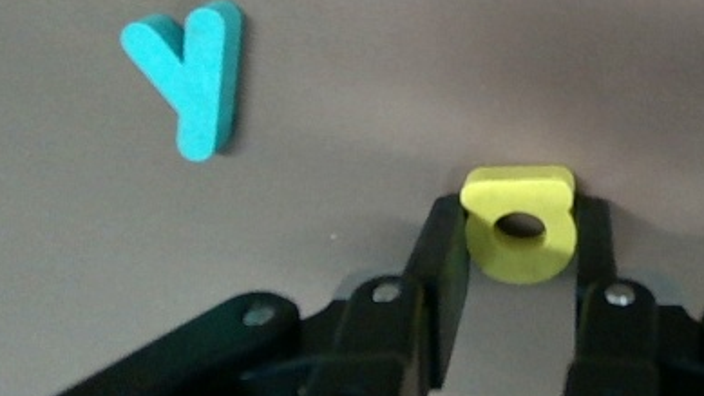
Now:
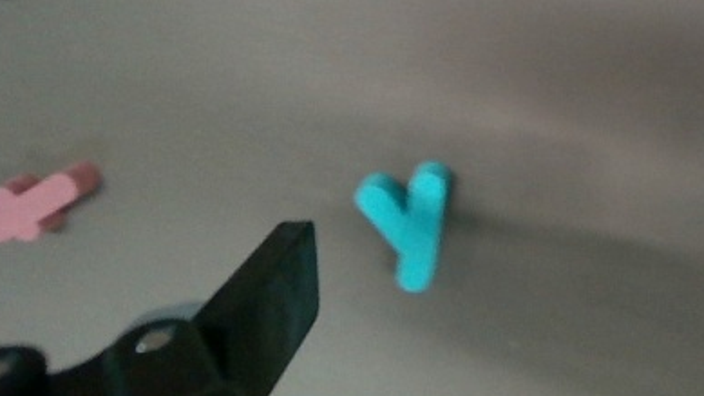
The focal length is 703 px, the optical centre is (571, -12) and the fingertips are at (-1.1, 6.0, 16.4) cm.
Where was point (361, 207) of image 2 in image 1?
[127, 50]
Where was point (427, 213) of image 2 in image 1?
[210, 63]
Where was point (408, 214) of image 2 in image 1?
[186, 63]
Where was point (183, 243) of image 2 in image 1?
out of view
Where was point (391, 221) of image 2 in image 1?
[165, 71]
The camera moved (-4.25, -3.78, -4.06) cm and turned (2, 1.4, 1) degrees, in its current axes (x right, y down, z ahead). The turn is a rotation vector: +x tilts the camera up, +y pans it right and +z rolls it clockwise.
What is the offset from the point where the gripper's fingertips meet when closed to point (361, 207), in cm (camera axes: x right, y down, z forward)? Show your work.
Match in image 1: (127, 50)
Lens distortion: small
With the camera's turn undone = (127, 50) rotated by (-2, -1.4, -1) degrees = (102, 84)
Parallax in x = 102 - 361 = -259 px
Pixels from centre = 102 - 571 = -469 px
Depth = (focal length * move right - pixels from centre * move ahead) / parallax = (703 * (-4.25) - (-469) * (-4.06)) / (-259) = (-2987.75 - 1904.14) / (-259) = -4891.89 / (-259) = 18.9 cm
Right of the camera = (x - centre x) * depth / focal length = (361 - 571) * 18.9 / 703 = -5.6 cm
Down from the camera = (y - centre y) * depth / focal length = (207 - (-12)) * 18.9 / 703 = 5.9 cm
From the fingertips = (right, down, depth) - fingertips = (-5.6, 5.9, 18.9) - (-1.1, 6.0, 16.4) = (-4.5, -0.1, 2.5) cm
Would the fingertips close on that exact spot? no
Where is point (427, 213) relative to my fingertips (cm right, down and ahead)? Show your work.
Match in image 1: (210, 63)
Lens distortion: small
With the camera's turn undone = (210, 63) rotated by (-2, -1.4, -1) degrees = (188, 96)
Parallax in x = 188 - 427 = -239 px
Pixels from centre = 188 - 571 = -383 px
Depth = (focal length * move right - pixels from centre * move ahead) / parallax = (703 * (-4.25) - (-383) * (-4.06)) / (-239) = (-2987.75 - 1554.98) / (-239) = -4542.73 / (-239) = 19.0 cm
Right of the camera = (x - centre x) * depth / focal length = (427 - 571) * 19.0 / 703 = -3.9 cm
Down from the camera = (y - centre y) * depth / focal length = (213 - (-12)) * 19.0 / 703 = 6.1 cm
From the fingertips = (right, down, depth) - fingertips = (-3.9, 6.1, 19.0) - (-1.1, 6.0, 16.4) = (-2.8, 0.1, 2.6) cm
Would the fingertips close on that exact spot? no
